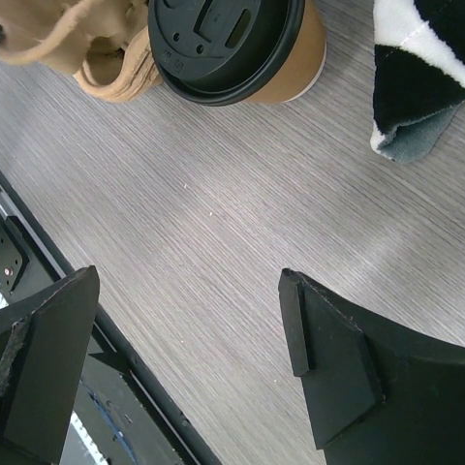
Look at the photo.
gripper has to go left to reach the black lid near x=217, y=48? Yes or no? No
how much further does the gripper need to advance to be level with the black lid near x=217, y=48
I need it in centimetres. ~10.2 cm
